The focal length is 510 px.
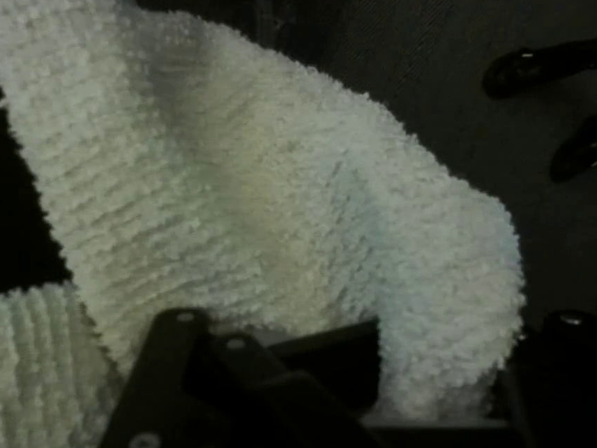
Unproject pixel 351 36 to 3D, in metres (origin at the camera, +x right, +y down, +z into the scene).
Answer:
(0.124, -0.441, 1.221)

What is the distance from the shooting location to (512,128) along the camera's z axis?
143.8 centimetres

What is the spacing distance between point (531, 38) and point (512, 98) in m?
0.165

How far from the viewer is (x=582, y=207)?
1.580m

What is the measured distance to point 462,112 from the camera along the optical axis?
1.371 meters

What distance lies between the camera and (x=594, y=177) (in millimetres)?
1577

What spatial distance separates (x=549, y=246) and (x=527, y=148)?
1.018ft

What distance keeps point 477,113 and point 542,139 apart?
0.799 feet

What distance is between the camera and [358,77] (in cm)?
124.7

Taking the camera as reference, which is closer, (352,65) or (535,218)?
(352,65)

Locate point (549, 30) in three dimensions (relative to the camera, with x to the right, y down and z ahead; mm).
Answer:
(674, -522, 1421)

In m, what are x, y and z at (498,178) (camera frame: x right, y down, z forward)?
(0.555, -0.127, 1.451)

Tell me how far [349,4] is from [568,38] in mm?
669

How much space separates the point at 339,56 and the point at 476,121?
43.2 cm

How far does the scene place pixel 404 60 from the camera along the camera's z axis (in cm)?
128.1

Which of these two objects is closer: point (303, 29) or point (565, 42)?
point (303, 29)

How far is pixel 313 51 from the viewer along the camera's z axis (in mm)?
1197

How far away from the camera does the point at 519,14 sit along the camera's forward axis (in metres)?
1.377

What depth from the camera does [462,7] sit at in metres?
1.311

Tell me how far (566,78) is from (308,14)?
0.789 meters
